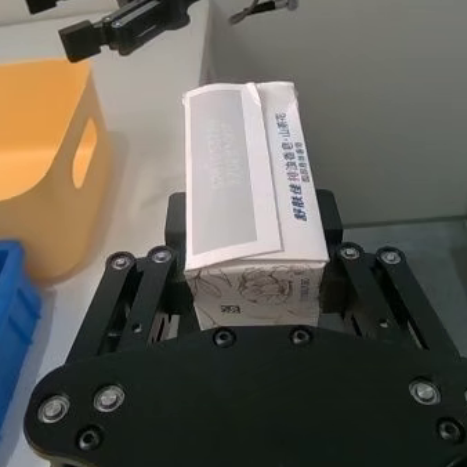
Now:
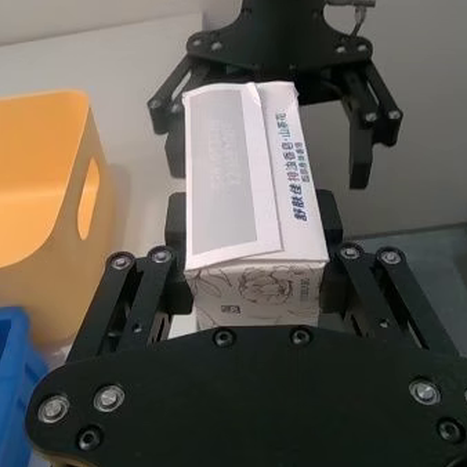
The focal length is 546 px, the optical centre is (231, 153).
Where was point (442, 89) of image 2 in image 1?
[440, 81]
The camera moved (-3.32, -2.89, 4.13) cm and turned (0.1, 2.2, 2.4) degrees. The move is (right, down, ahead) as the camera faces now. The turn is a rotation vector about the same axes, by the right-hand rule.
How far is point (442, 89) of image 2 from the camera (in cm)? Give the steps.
Same point in image 1: (440, 81)
Lens distortion: small
With the camera's turn undone = (440, 81) rotated by (-0.1, -2.2, -2.4) degrees = (413, 75)
Disparity in x = 413 − 442 = -29 px
Pixels from centre = 413 − 231 = 182 px
Depth = (focal length × move right − pixels from centre × move ahead) ÷ disparity = (546 × (-3.32) − 182 × 4.13) ÷ (-29) = (-1812.72 − 751.66) ÷ (-29) = -2564.38 ÷ (-29) = 88.4 cm
